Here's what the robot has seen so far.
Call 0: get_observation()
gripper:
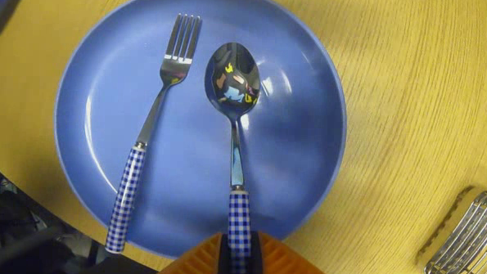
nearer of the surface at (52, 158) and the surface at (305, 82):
the surface at (305, 82)
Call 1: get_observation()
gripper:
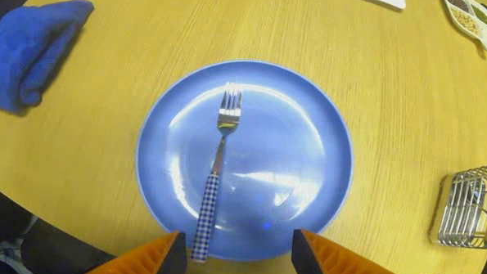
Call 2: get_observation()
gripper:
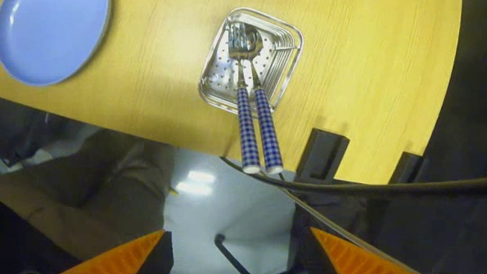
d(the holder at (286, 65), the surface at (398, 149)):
23.4 centimeters
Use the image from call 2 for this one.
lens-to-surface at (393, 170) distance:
38.5 centimeters
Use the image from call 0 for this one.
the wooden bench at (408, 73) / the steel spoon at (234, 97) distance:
13.9 centimeters
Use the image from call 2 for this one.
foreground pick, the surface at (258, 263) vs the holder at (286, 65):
the holder at (286, 65)
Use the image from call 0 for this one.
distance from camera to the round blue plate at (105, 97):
18.9 centimeters
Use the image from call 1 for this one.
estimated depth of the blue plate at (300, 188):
25.1 centimeters
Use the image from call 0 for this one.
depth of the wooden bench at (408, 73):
17.7 centimeters
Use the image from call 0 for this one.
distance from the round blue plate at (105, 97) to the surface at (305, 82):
15.1 centimeters
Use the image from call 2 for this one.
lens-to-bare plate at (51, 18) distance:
26.9 centimeters
